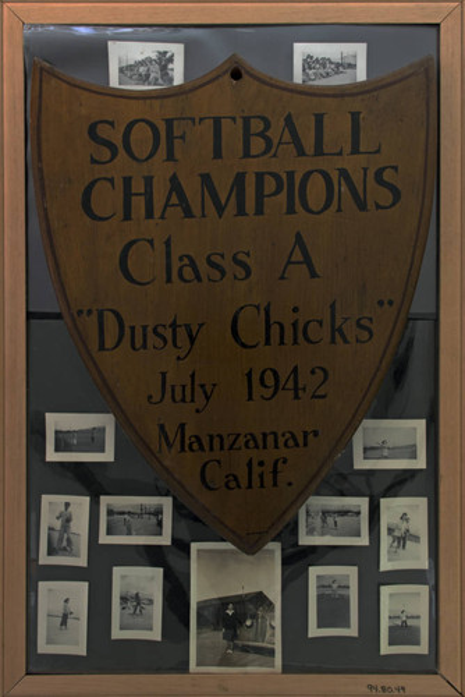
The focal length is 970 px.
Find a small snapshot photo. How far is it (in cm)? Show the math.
Pixel: (235, 609)
Opposite edges: (231, 545), (238, 672)
Size in the image = √((238 − 231)² + (672 − 545)²) = 127 px
True size ≈ 15.0 cm
Distance = focal length × true size / size in the image = 970 × 15.0 / 127 = 114.6 cm
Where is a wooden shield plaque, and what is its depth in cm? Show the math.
Pixel: (237, 265)
Opposite edges: (229, 60), (249, 549)
Size in the image = √((249 − 229)² + (549 − 60)²) = 489 px
True size ≈ 56.3 cm
Distance = focal length × true size / size in the image = 970 × 56.3 / 489 = 111.7 cm
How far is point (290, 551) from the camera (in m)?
1.143
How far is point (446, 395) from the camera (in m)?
1.144
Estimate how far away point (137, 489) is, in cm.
114.5
